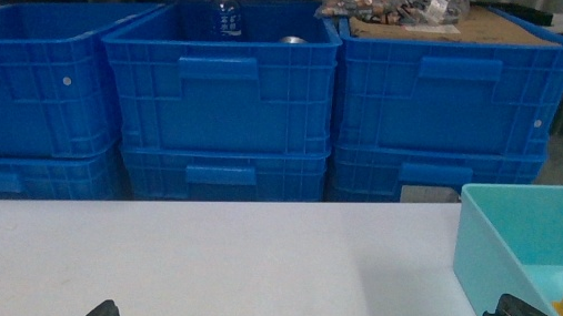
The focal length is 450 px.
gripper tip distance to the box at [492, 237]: 35.0 centimetres
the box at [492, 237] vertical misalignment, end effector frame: 15.6 centimetres down
